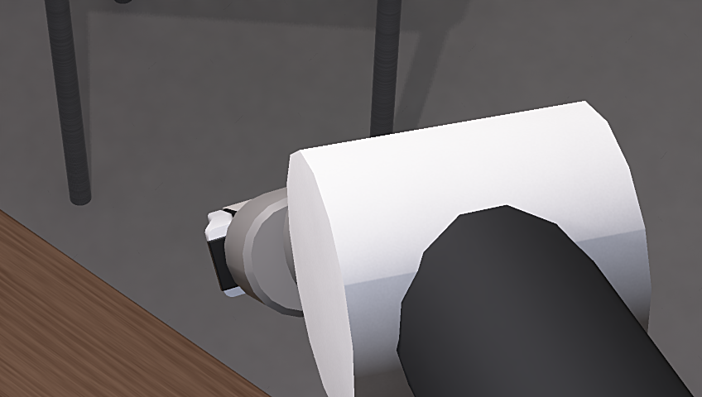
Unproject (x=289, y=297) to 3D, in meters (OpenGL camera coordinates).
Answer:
(-0.022, -0.036, -0.671)

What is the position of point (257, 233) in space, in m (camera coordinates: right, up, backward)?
(-0.034, -0.013, -0.668)

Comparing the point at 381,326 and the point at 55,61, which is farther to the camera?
the point at 55,61

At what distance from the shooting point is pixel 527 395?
44.6 centimetres

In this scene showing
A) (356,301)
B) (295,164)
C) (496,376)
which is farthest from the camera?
(295,164)

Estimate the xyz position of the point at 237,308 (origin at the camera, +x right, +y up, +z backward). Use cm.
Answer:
(-13.9, -13.5, -226.6)

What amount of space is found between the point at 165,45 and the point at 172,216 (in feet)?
1.024

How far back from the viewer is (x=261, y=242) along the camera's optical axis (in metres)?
0.669

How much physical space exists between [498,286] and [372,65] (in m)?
2.078

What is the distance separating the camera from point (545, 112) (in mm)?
550

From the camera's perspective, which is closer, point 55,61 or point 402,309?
point 402,309

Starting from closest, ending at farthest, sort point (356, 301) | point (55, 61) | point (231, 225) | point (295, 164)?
point (356, 301)
point (295, 164)
point (231, 225)
point (55, 61)

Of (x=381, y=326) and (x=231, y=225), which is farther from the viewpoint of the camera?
(x=231, y=225)

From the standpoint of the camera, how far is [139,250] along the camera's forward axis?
232.2cm

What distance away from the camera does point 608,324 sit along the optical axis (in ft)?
1.535

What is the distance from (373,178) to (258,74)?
79.66 inches

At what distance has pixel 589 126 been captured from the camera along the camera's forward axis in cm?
53.8

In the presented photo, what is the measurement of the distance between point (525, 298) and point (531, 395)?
3.7cm

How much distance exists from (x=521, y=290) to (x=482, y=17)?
7.102 ft

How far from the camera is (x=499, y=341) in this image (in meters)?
0.467

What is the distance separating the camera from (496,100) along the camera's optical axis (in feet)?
8.250

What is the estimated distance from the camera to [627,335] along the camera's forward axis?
46.6 centimetres
